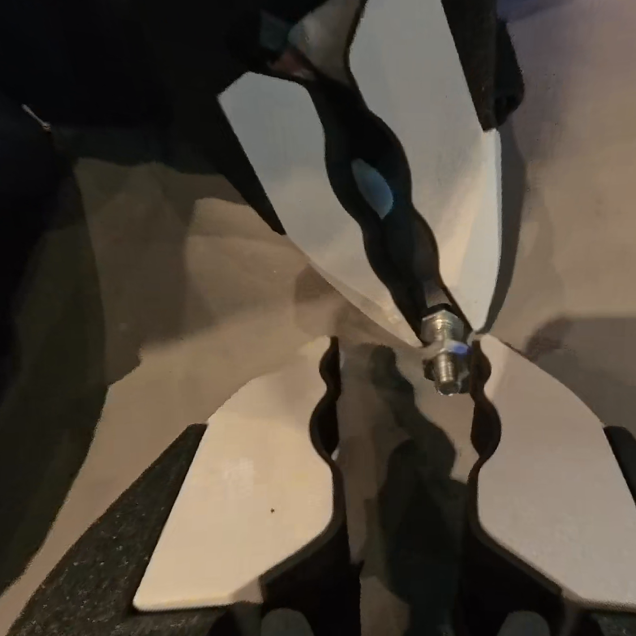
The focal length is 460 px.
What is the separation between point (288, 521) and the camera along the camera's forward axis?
7.0 centimetres

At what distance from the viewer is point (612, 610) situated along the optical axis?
0.05m

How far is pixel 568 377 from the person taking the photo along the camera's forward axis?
0.432 feet

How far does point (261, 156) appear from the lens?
0.14 metres

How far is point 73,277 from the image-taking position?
0.23 m

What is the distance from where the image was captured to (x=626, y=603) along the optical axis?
49 millimetres

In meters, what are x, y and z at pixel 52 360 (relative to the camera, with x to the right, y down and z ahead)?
(-0.107, 0.021, 0.216)

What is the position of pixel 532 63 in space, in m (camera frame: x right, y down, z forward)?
(0.092, -0.106, 0.194)

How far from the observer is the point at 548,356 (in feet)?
0.45

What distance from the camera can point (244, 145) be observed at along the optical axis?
14.7 centimetres

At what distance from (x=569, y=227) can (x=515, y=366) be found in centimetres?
8.2

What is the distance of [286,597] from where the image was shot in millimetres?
63

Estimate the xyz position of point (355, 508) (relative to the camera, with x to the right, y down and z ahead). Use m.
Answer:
(0.013, 0.062, 0.139)
